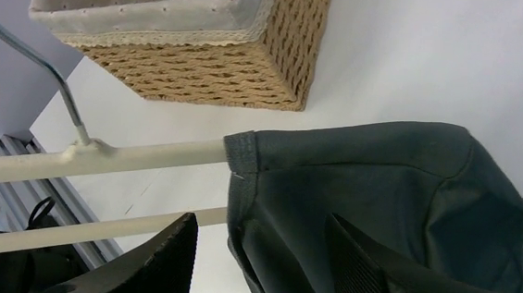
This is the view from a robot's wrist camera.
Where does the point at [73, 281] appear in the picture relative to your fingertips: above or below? below
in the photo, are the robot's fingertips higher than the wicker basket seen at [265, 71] no
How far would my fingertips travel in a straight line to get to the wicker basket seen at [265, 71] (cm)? 23.7
